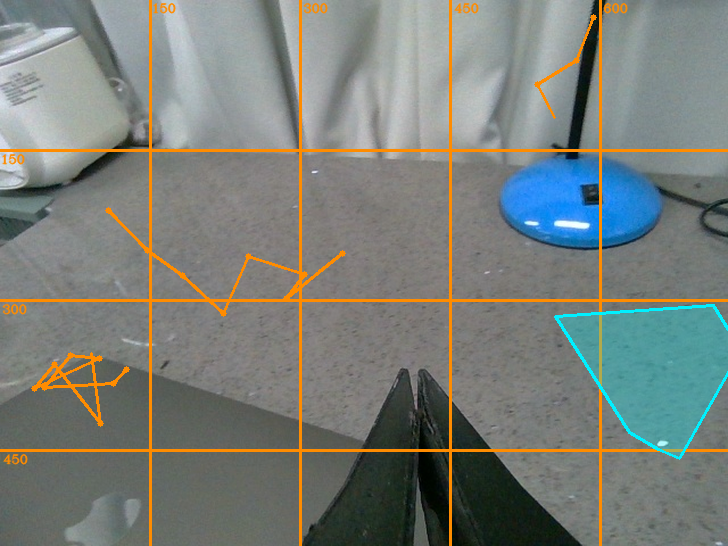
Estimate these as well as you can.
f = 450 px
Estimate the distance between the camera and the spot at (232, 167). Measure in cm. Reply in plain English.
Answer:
The spot at (232, 167) sits about 61.7 cm away.
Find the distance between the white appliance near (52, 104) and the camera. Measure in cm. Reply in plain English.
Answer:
Maybe 60.0 cm.
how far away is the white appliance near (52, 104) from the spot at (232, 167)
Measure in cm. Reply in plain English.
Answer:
My estimate is 25.2 cm.
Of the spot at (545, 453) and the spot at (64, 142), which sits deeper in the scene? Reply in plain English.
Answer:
The spot at (64, 142).
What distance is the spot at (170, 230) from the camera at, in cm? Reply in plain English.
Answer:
I'd say 51.9 cm.
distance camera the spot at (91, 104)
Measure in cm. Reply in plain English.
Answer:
Somewhere near 65.5 cm.
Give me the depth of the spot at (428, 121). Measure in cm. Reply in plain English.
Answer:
Somewhere near 50.4 cm.
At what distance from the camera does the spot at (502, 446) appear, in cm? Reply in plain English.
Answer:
The spot at (502, 446) sits about 26.4 cm away.
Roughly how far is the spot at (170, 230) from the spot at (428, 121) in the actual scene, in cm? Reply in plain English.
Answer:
I'd say 31.9 cm.
